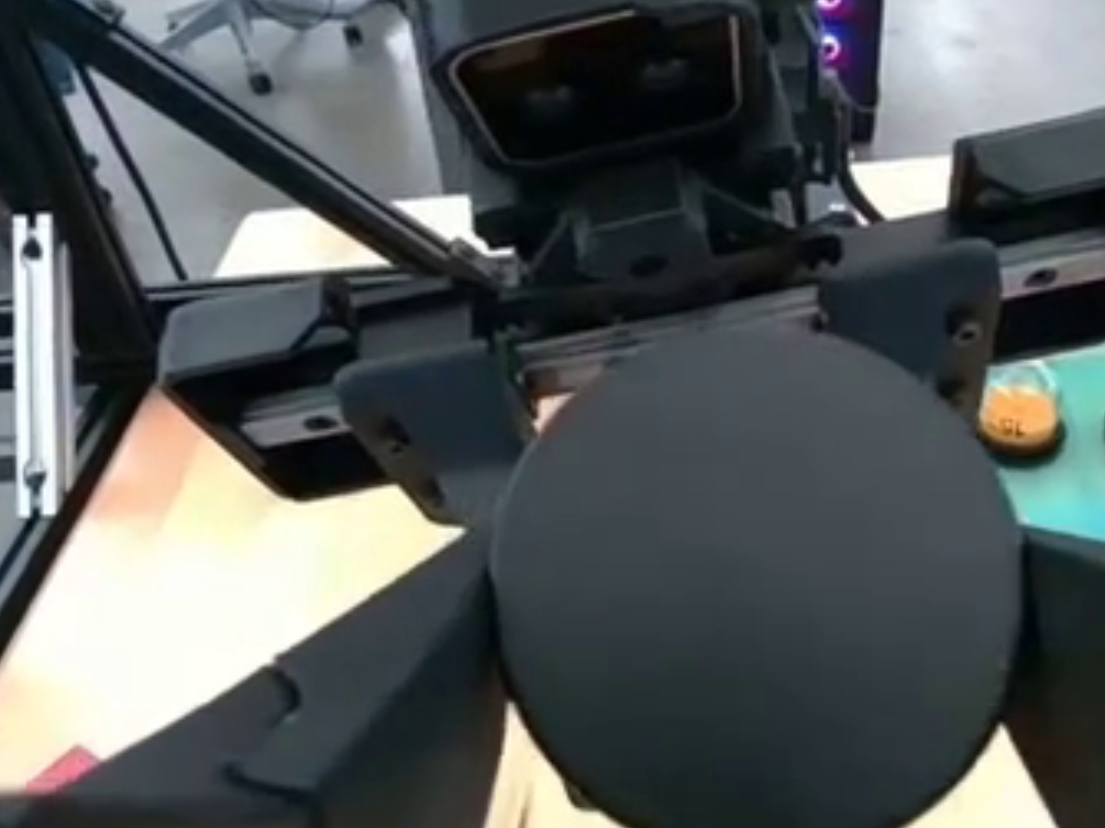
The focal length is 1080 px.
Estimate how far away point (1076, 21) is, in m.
3.064
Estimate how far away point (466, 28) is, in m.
0.154
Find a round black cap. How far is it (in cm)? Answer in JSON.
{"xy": [760, 529], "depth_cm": 9.0}
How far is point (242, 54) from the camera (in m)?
3.177
